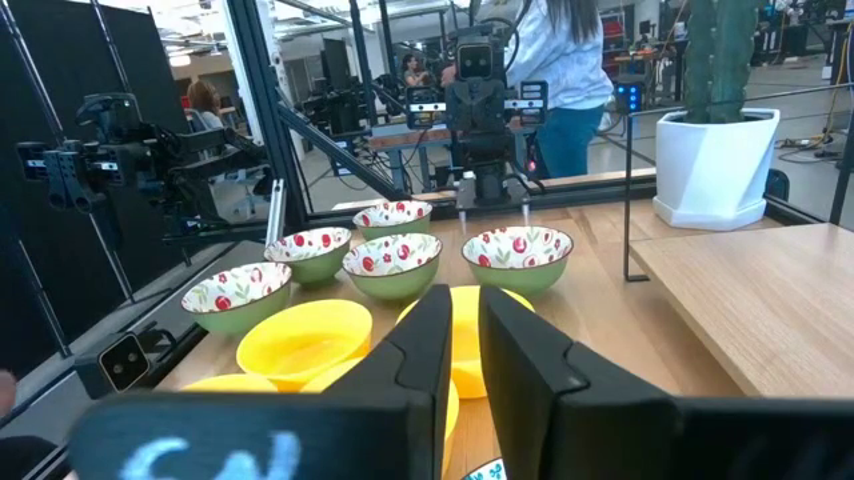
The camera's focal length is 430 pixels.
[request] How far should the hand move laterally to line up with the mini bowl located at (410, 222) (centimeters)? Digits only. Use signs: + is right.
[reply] -3.2
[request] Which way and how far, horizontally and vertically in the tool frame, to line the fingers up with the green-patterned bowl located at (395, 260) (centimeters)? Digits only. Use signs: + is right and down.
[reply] [-4.7, 14.8]
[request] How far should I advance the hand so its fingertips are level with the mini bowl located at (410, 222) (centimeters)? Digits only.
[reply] 42.1
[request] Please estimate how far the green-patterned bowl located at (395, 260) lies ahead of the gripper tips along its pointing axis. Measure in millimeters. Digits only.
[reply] 363
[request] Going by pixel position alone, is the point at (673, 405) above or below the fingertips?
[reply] below
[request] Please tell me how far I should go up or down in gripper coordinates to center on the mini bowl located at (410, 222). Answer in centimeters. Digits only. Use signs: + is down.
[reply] 12.1
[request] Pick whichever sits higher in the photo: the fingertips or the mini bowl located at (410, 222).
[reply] the mini bowl located at (410, 222)
